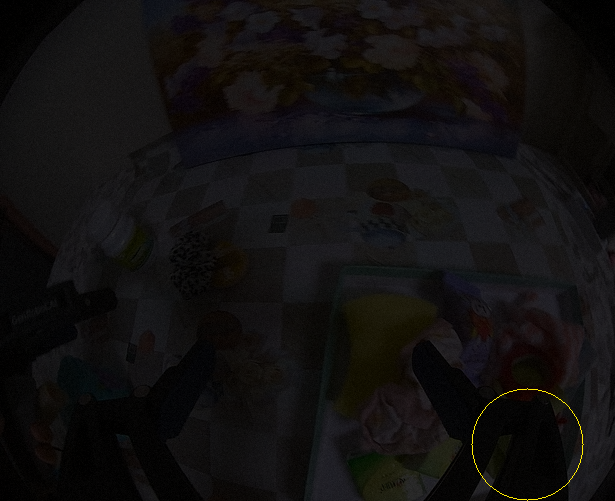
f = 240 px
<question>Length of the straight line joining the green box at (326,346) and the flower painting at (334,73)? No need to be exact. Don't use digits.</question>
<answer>thirty-three centimetres</answer>
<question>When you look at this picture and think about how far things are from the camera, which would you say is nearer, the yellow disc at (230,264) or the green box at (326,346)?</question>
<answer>the green box</answer>
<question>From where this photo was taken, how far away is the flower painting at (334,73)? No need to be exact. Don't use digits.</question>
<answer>twenty-three centimetres</answer>
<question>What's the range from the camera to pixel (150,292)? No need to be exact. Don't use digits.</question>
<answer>twenty-five centimetres</answer>
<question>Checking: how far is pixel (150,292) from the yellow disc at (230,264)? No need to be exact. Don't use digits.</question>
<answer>thirteen centimetres</answer>
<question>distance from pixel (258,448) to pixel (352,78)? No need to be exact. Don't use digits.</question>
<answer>forty-three centimetres</answer>
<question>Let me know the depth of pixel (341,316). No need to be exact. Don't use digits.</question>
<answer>twenty centimetres</answer>
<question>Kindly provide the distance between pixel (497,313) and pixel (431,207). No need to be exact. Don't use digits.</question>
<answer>fourteen centimetres</answer>
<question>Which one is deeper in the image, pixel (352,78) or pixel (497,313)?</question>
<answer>pixel (352,78)</answer>
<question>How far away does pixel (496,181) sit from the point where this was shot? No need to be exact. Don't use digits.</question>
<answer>twenty-five centimetres</answer>
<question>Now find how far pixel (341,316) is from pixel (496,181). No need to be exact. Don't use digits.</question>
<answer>thirty centimetres</answer>
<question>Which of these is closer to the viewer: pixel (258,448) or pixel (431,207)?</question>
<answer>pixel (258,448)</answer>
